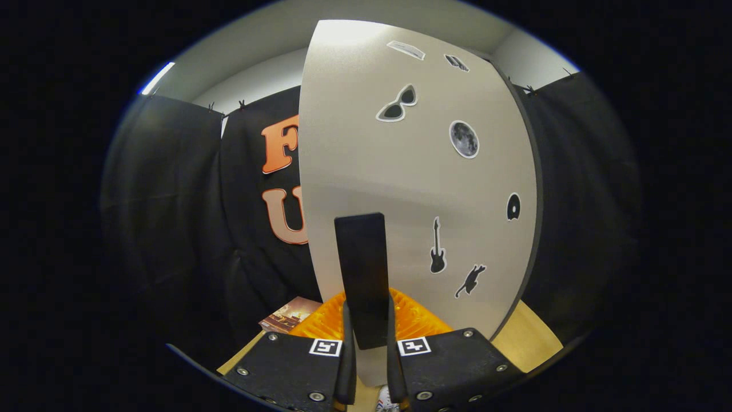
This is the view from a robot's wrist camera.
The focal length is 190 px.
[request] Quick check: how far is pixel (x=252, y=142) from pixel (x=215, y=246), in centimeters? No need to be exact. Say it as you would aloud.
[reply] Sixty-six centimetres
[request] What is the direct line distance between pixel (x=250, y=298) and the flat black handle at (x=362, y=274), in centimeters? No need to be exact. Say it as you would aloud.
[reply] One hundred centimetres
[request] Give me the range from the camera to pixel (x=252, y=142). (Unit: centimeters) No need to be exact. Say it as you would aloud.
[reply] Seventy-eight centimetres
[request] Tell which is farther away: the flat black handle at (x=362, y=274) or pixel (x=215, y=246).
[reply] Pixel (x=215, y=246)
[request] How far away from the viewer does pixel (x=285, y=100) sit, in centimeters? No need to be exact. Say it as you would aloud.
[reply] Seventy-five centimetres
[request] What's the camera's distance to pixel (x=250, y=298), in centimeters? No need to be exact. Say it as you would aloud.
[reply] Seventy-five centimetres
